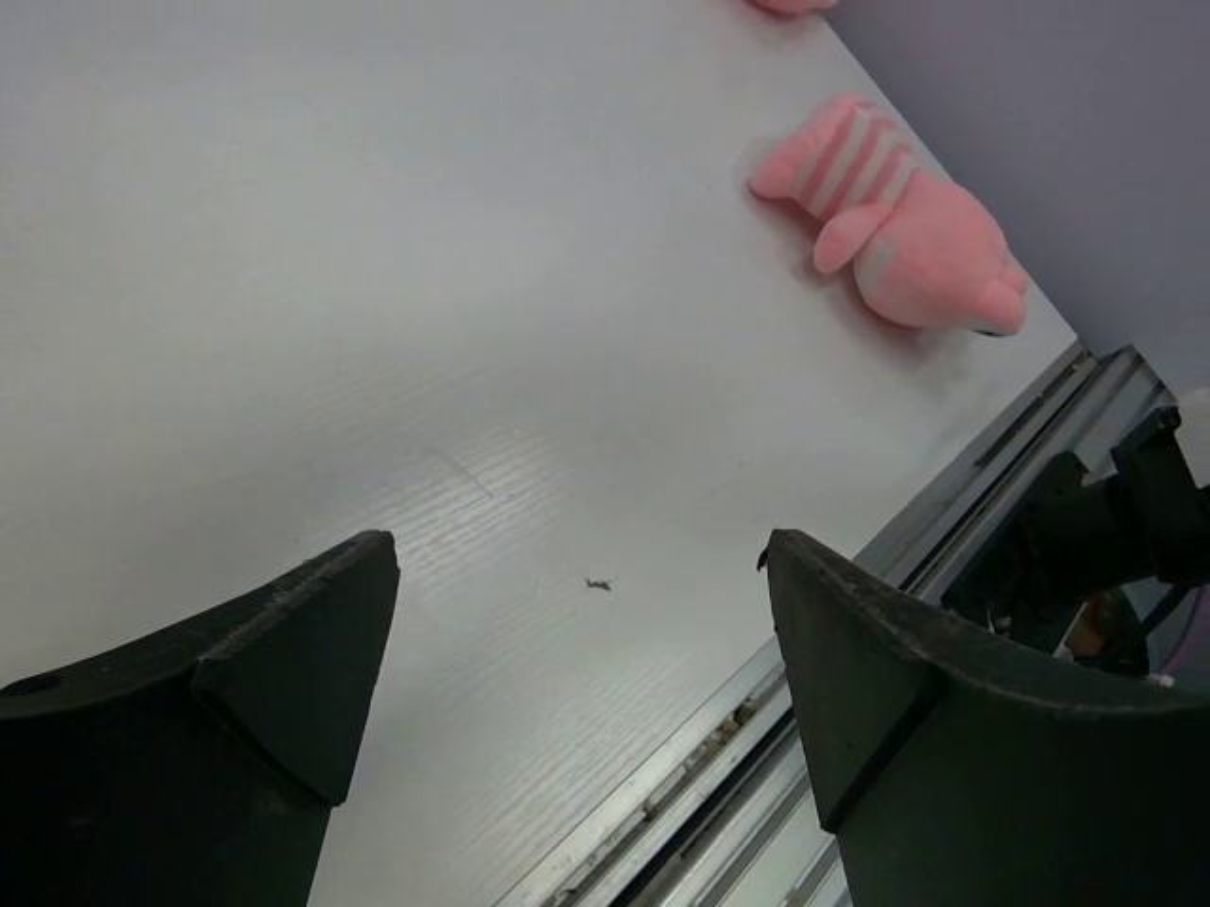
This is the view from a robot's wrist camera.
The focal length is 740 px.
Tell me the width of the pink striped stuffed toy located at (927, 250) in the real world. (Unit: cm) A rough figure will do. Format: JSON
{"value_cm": 9}
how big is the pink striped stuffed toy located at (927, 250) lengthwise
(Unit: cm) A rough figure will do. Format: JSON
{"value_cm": 18}
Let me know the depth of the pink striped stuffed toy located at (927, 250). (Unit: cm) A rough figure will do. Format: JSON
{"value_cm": 45}
